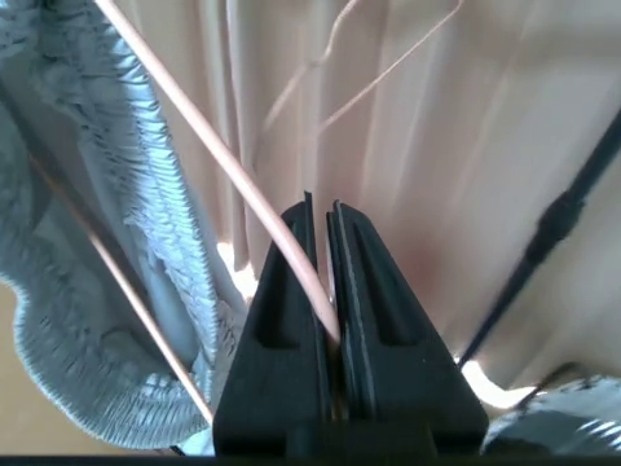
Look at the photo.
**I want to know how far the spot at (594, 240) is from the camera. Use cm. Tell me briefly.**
Estimated at 77.4 cm.

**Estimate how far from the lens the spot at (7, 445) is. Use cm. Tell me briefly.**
About 101.6 cm.

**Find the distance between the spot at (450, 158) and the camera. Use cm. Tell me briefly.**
It's 80.2 cm away.

